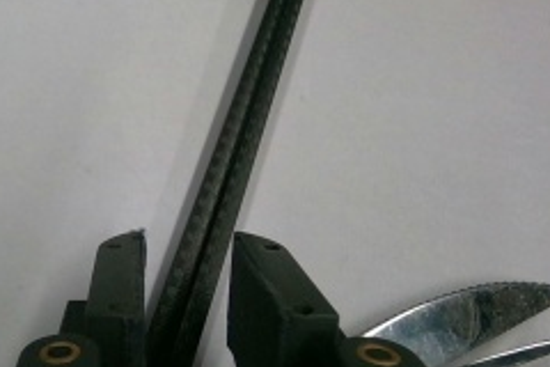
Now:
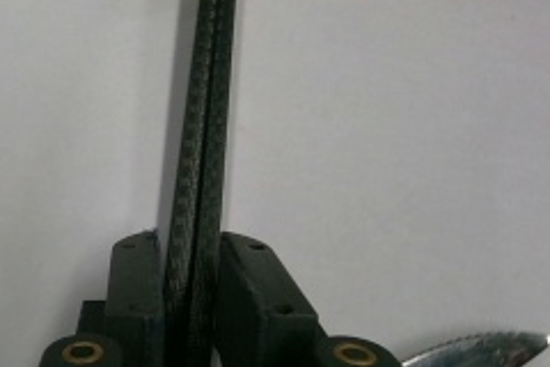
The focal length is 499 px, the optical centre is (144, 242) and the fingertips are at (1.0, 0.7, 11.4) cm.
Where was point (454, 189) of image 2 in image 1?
[486, 164]
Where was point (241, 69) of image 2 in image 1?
[300, 50]
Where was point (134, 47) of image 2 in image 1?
[213, 22]
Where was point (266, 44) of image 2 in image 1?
[328, 29]
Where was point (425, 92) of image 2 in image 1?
[464, 82]
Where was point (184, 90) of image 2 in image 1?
[240, 71]
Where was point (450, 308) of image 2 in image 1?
[479, 260]
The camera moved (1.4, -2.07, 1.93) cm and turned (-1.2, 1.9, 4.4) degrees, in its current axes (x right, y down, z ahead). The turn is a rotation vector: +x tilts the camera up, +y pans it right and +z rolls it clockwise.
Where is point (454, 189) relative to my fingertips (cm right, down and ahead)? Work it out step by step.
Match in image 1: (486, 164)
Lens distortion: small
With the camera's turn undone = (486, 164) rotated by (1.2, -1.9, -4.4) degrees = (456, 130)
Disparity in y = 130 - 189 = -59 px
Pixels from centre = 130 - 242 = -112 px
Depth = (focal length · move down - pixels from centre · move ahead) / disparity = (499 · (-2.07) - (-112) · 1.93) / (-59) = (-1032.93 - (-216.16)) / (-59) = -816.77 / (-59) = 13.8 cm
Right of the camera = (x - centre x) · depth / focal length = (454 - 144) · 13.8 / 499 = 8.6 cm
Down from the camera = (y - centre y) · depth / focal length = (189 - 242) · 13.8 / 499 = -1.5 cm
From the fingertips = (right, down, depth) - fingertips = (8.6, -1.5, 13.8) - (1.0, 0.7, 11.4) = (7.6, -2.2, 2.4) cm
Between the fingers? no
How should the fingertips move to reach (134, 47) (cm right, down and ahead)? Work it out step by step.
Match in image 1: (213, 22)
Lens distortion: small
With the camera's turn undone = (213, 22) rotated by (1.2, -1.9, -4.4) degrees = (179, 6)
Disparity in x = 179 - 134 = 45 px
Pixels from centre = 179 - 144 = 35 px
Depth = (focal length · move right - pixels from centre · move ahead) / disparity = (499 · 1.4 - 35 · 1.93) / 45 = (698.6 - 67.55) / 45 = 631.05 / 45 = 14.0 cm
Right of the camera = (x - centre x) · depth / focal length = (134 - 144) · 14.0 / 499 = -0.3 cm
Down from the camera = (y - centre y) · depth / focal length = (47 - 242) · 14.0 / 499 = -5.5 cm
From the fingertips = (right, down, depth) - fingertips = (-0.3, -5.5, 14.0) - (1.0, 0.7, 11.4) = (-1.3, -6.2, 2.6) cm
Between the fingers? no
